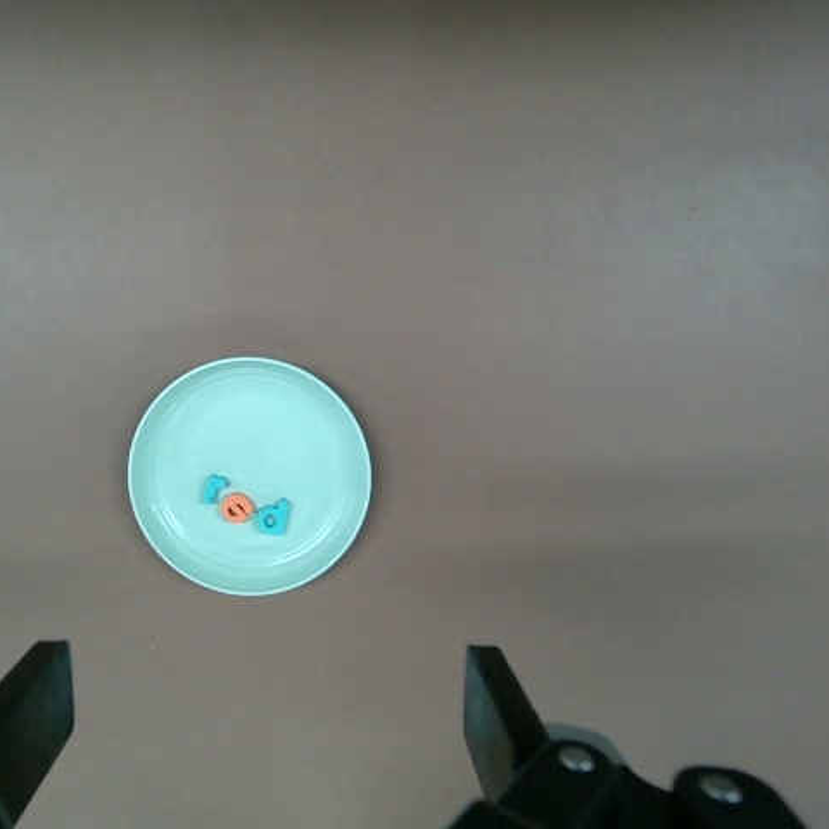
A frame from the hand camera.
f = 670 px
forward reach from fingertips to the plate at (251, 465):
15.7 inches
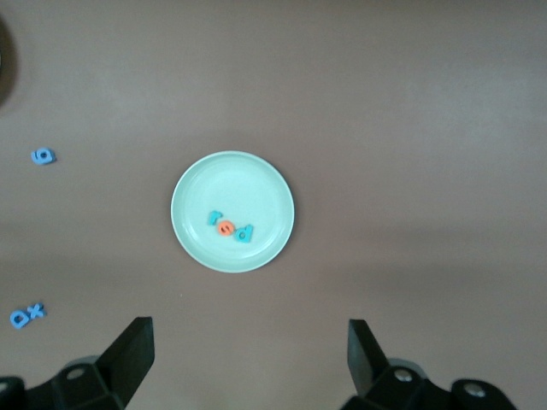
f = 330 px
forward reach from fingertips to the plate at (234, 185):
15.4 inches
